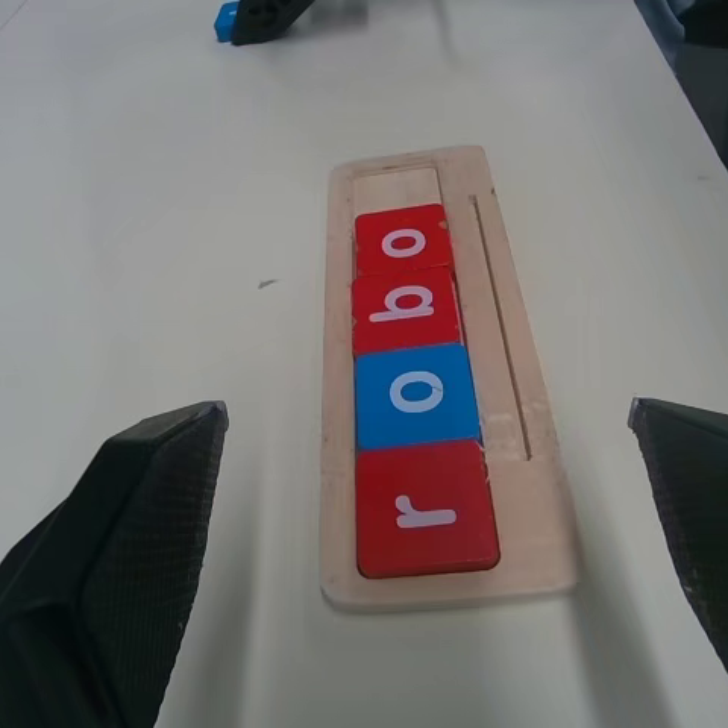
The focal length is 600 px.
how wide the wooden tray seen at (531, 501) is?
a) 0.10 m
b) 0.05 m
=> b)
